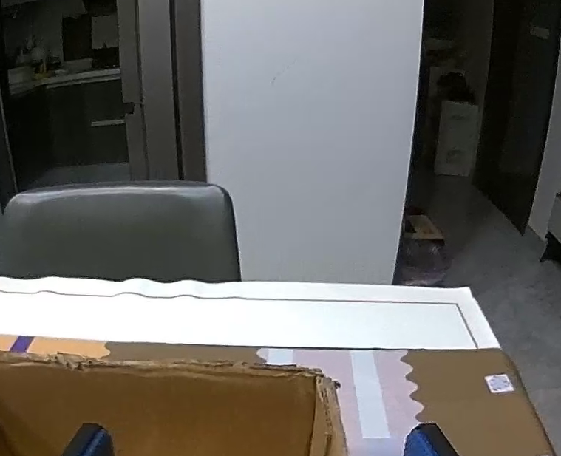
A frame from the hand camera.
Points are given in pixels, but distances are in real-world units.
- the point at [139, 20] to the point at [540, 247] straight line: 2.28 metres.
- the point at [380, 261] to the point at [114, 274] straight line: 1.00 metres.
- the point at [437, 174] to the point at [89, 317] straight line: 3.29 metres.
